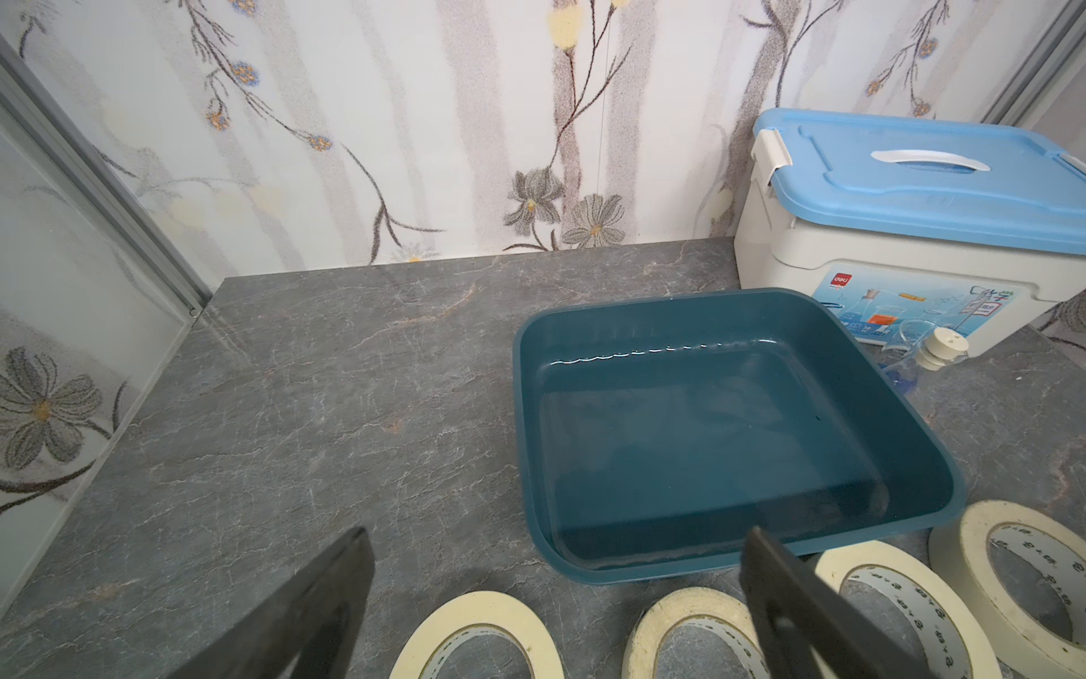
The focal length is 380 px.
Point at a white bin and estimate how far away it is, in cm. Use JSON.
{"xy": [940, 232], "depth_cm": 34.3}
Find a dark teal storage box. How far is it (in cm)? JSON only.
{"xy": [710, 416], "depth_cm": 40.1}
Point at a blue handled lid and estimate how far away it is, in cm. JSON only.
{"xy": [967, 182], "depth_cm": 37.8}
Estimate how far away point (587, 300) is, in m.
0.526
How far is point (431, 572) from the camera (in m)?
0.314
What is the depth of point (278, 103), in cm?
43.2
